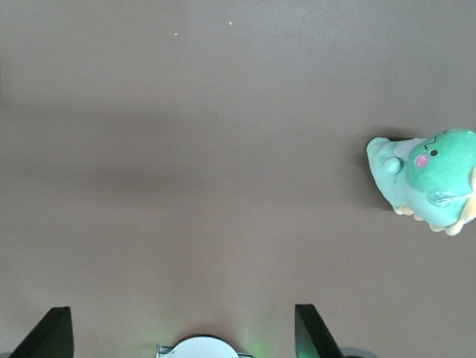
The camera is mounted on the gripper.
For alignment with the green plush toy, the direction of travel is right.
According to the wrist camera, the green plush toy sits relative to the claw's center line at 0.7 inches up.
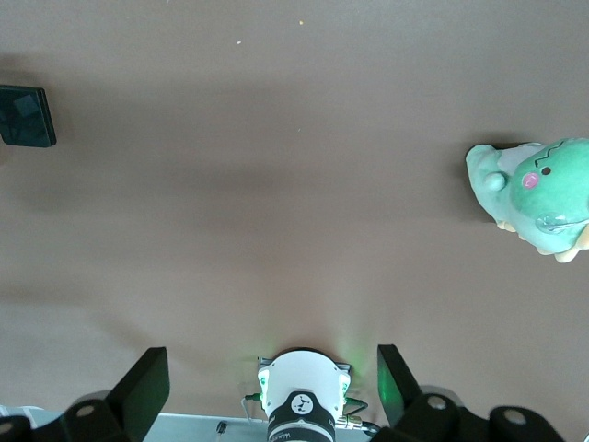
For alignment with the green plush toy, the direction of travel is right.
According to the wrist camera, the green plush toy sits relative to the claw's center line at 2.9 inches up.
